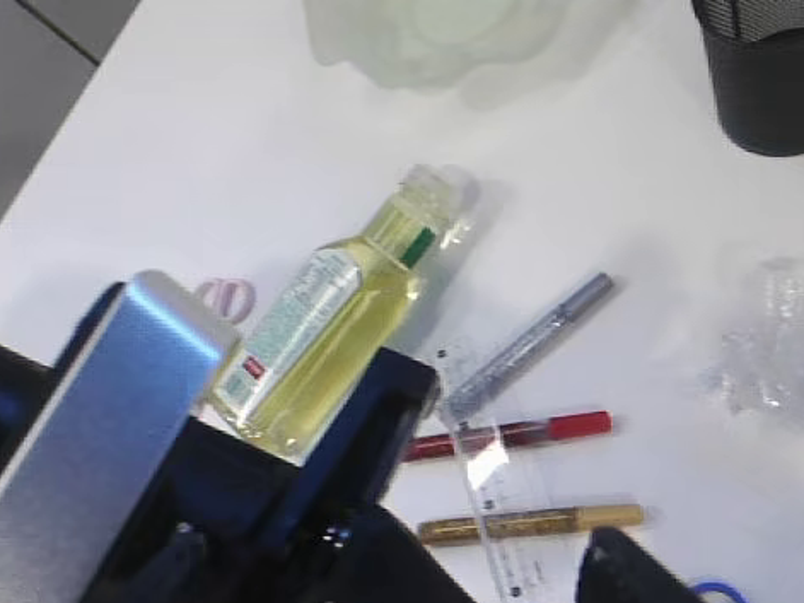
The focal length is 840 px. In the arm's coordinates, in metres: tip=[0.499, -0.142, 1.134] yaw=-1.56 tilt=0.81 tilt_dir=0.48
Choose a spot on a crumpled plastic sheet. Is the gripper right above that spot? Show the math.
Crumpled plastic sheet: at (770, 342)
Going straight down, the gripper lands at: (676, 594)
Gap right in the image ≈ 0.061 m
Gap up in the image ≈ 0.129 m
Image right, in the arm's axes = (cos(yaw), sin(yaw)) = (cos(-1.56), sin(-1.56)) = (0.011, -1.000)
Image up, in the arm's axes = (-sin(yaw), cos(yaw)) = (1.000, 0.011)
Move = gap right × image right + gap up × image up = 0.061 × (0.011, -1.000) + 0.129 × (1.000, 0.011) = (0.130, -0.060) m
Target = tip + move = (0.499, -0.142) + (0.130, -0.060) = (0.629, -0.202) m
Distance to move = √(0.130² + (-0.060)²) = 0.143 m
Lined up (within 0.02 m)? 0.143 ≥ 0.02, so no
